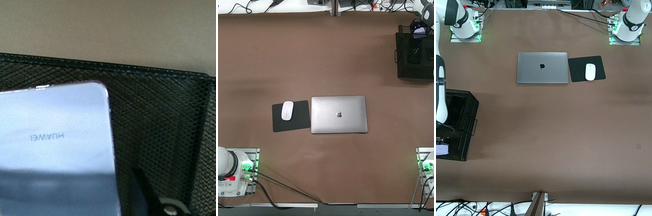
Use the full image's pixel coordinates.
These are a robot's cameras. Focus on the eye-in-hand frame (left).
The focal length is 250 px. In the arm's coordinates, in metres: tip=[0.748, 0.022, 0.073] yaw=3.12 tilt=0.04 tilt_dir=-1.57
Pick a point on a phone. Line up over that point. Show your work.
Phone: pixel (50, 153)
Spot straight below the gripper: (58, 174)
Error right in the picture ≈ -0.002 m
Error up in the picture ≈ 0.022 m
Picture right, in the arm's axes = (cos(yaw), sin(yaw)) = (cos(3.12), sin(3.12)) = (-1.000, 0.022)
Picture up, in the arm's axes = (-sin(yaw), cos(yaw)) = (-0.022, -1.000)
Move = error right * picture right + error up * picture up = -0.002 * (-1.000, 0.022) + 0.022 * (-0.022, -1.000) = (0.002, -0.022) m
Goal = tip + move = (0.748, 0.022) + (0.002, -0.022) = (0.750, 0.000) m
Length of the move = sqrt(0.002^2 + (-0.022)^2) = 0.022 m
Lined up before the move (within 0.02 m)? 0.022 >= 0.02, so no
